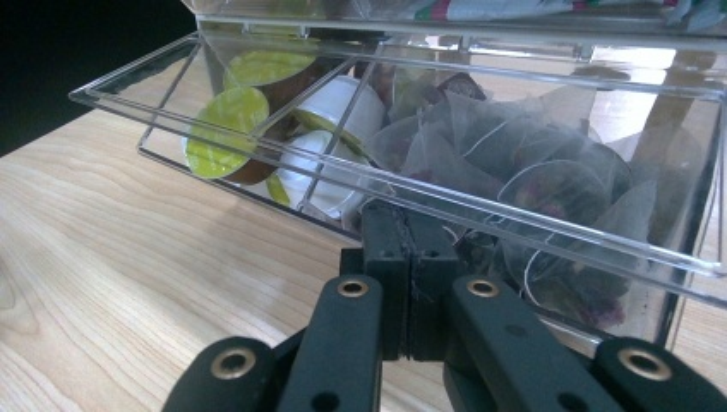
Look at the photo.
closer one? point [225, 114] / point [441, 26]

point [441, 26]

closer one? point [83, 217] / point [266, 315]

point [266, 315]

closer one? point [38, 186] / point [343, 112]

point [343, 112]

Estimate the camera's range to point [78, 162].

38.4 centimeters

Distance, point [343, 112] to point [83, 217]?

26.2 centimeters

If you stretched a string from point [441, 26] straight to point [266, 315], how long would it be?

17.3 centimeters

